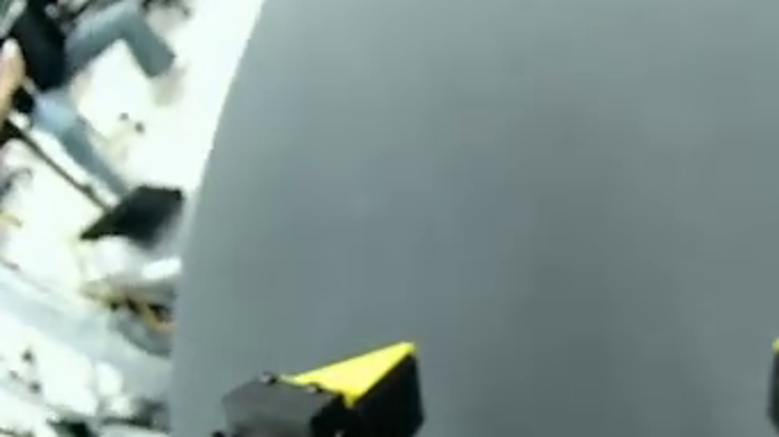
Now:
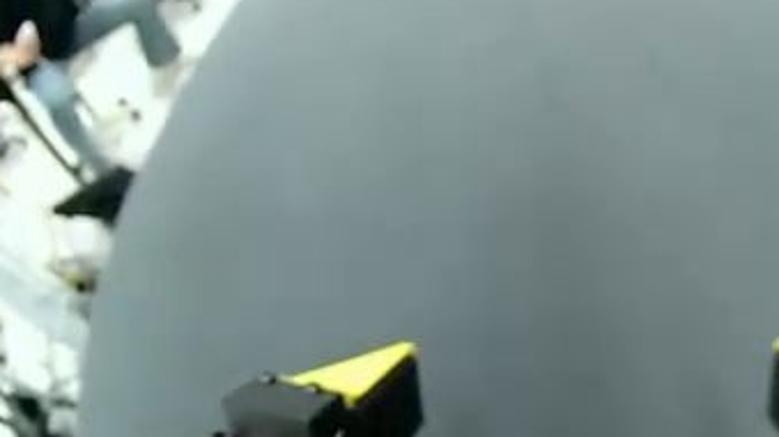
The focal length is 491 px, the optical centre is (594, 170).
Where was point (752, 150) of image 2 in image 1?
[750, 128]
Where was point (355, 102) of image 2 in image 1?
[399, 114]
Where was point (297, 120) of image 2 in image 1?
[348, 136]
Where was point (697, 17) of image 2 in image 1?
[693, 5]
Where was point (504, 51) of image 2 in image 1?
[526, 54]
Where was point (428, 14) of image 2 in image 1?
[450, 23]
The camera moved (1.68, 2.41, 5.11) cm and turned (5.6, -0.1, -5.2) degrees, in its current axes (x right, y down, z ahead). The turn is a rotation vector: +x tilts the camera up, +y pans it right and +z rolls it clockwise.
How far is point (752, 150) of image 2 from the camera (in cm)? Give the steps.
In image 1: (750, 128)
Lens distortion: small
Corrected for the turn = (750, 128) rotated by (-5.6, 0.1, 5.2) degrees = (752, 190)
Disparity in y = 190 − 150 = 40 px
Pixels from centre = 190 − 170 = 20 px
Depth = (focal length × move down − pixels from centre × move ahead) / disparity = (491 × 2.41 − 20 × 5.11) / 40 = (1183.31 − 102.2) / 40 = 1081.11 / 40 = 27.0 cm
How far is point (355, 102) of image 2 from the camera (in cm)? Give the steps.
In image 1: (399, 114)
Lens distortion: too large to triangulate
Estimated depth ≈ 29.5 cm
